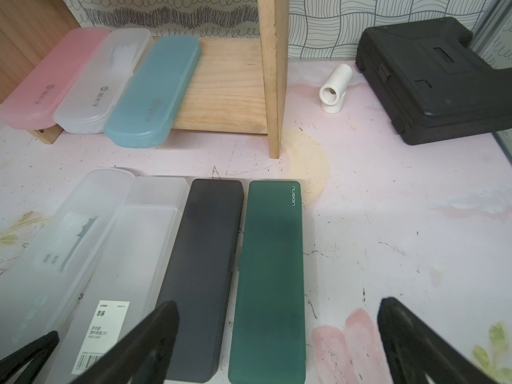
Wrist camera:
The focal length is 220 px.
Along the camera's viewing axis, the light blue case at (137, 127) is 259 millimetres out.
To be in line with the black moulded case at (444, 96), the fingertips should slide 234 millimetres right.
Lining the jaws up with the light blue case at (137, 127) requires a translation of 170 millimetres left and 33 millimetres up.
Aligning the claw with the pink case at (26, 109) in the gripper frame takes 327 millimetres left and 48 millimetres up.
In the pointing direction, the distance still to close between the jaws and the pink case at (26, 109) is 227 millimetres.
